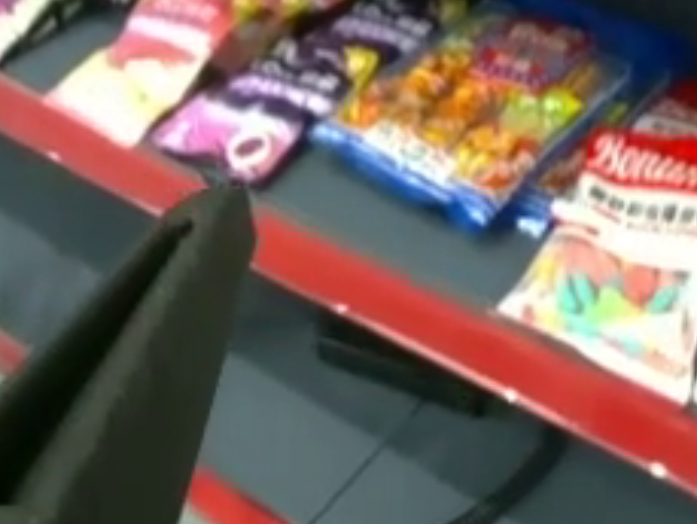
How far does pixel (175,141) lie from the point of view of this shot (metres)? 0.756 m
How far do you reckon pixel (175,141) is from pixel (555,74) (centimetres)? 27.6 cm
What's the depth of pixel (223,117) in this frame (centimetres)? 76.3 cm
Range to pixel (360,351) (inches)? 42.5 in
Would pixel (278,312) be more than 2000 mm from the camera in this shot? No
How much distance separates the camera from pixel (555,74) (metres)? 0.707 m
